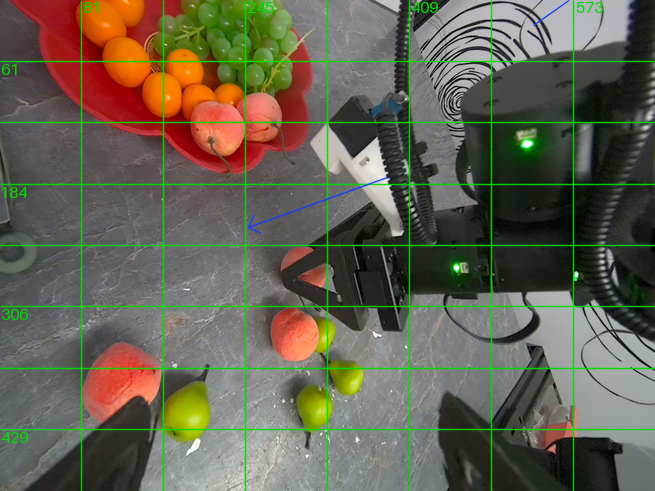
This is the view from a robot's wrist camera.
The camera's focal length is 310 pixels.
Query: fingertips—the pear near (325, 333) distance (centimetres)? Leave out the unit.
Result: 19.6
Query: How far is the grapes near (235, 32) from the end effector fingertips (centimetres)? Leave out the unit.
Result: 31.6
